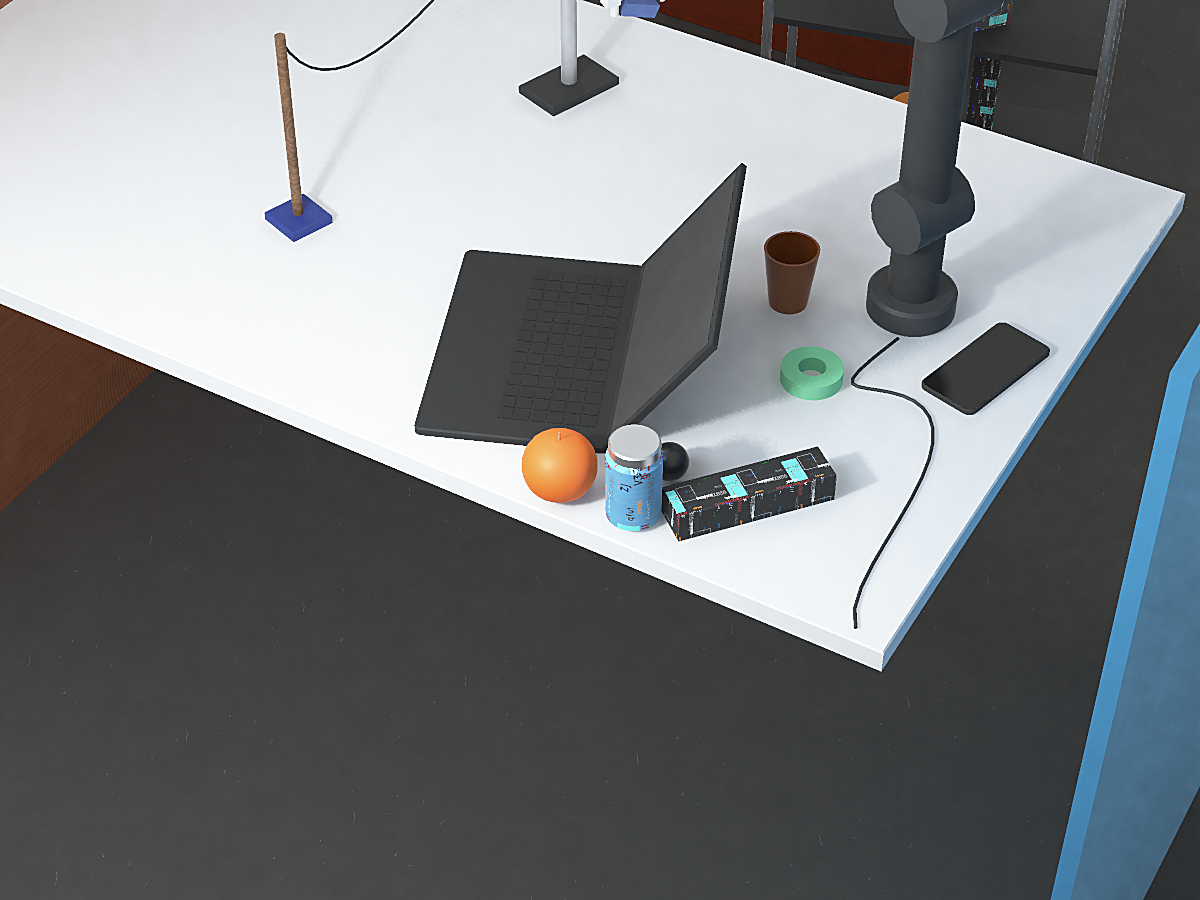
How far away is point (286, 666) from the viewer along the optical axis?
3.44m

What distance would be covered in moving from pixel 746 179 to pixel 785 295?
0.27m

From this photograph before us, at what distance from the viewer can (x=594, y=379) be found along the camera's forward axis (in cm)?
268.0

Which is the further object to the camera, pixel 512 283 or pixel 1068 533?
pixel 1068 533

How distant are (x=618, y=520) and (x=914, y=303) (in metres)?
0.48

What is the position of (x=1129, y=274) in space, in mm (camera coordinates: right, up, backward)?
(636, 211, -2843)

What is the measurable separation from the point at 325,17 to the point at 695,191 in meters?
0.63

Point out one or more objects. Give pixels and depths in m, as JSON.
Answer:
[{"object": "ball", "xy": [674, 461], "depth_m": 2.549}, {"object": "box", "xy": [748, 493], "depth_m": 2.511}]

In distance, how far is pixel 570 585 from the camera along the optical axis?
356.3 cm

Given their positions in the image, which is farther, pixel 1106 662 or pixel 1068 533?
pixel 1068 533

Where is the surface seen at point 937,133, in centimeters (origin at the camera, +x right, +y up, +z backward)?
(36.8, 34.5, -258.1)

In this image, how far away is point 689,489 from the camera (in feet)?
8.25

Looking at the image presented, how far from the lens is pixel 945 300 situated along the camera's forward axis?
2.75 metres

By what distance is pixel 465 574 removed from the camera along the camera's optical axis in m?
3.58

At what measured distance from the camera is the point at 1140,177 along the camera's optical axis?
4.31m

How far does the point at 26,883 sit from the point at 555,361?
3.569 feet

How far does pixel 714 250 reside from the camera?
2628 millimetres

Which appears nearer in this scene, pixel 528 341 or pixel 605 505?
pixel 605 505
